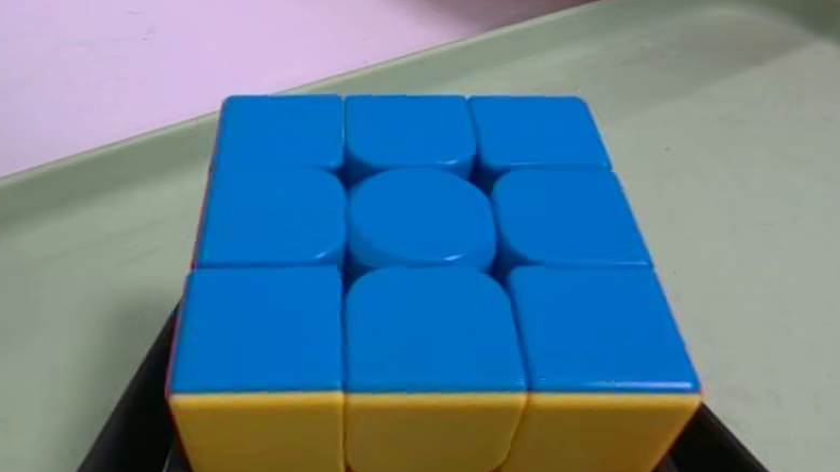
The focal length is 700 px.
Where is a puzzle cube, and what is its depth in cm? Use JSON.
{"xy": [436, 382], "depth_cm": 7.6}
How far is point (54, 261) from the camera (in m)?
0.157
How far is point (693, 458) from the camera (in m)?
0.097
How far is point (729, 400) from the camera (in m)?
0.140
